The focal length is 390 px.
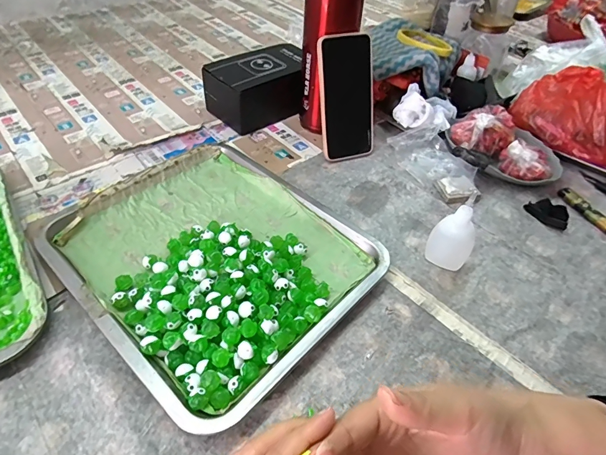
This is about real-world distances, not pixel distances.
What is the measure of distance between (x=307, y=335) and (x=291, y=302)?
0.131 ft

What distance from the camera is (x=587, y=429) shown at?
0.238m

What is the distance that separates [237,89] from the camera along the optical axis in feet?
1.814

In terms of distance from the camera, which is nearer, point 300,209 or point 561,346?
point 561,346

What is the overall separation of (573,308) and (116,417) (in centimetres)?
44.2

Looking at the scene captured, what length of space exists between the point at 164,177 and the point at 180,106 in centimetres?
20.4

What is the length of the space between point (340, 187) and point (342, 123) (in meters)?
0.099

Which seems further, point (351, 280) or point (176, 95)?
point (176, 95)

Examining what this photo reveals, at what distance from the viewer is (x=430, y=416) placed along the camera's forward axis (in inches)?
7.63

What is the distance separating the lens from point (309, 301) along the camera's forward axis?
1.221ft

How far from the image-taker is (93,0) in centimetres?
173.1

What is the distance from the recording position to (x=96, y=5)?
174.8cm

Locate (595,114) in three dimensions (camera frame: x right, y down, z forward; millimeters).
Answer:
(402, -154, 529)

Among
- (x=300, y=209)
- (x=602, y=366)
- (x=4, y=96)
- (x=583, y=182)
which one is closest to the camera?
(x=602, y=366)

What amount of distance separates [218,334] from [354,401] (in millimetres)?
130

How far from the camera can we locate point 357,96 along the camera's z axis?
0.541 meters

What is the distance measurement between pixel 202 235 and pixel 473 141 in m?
0.396

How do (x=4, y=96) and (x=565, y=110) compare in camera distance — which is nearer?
(x=565, y=110)

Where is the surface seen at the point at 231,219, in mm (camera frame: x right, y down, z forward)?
(-86, -10, 466)

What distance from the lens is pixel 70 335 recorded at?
351 mm

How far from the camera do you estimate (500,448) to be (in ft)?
0.717

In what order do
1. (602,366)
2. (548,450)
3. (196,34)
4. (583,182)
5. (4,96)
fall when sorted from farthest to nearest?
(196,34), (4,96), (583,182), (602,366), (548,450)

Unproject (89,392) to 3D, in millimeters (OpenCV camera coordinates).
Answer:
(-176, 135, 317)
